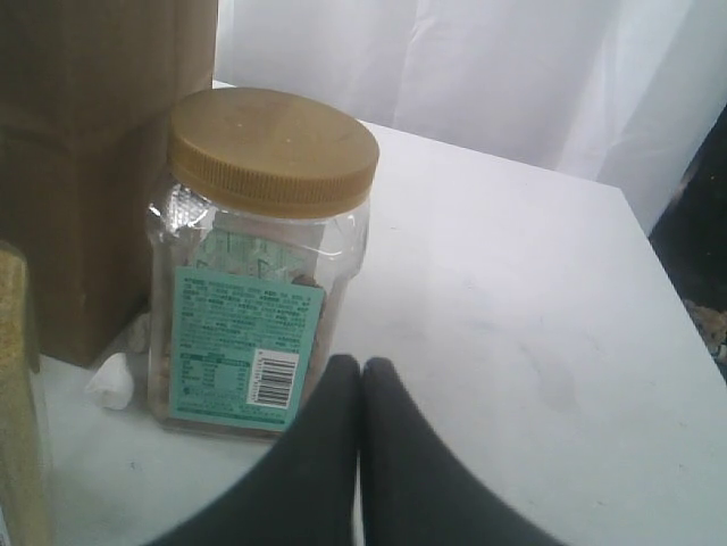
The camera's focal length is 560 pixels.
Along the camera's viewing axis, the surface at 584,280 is four hundred ninety-eight millimetres out.
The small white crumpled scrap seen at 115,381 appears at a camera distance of two hundred ninety-one millimetres.
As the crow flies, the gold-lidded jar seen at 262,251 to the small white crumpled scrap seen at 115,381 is one hundred twenty-four millimetres.
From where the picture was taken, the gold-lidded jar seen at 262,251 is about two hundred thirty-four millimetres away.
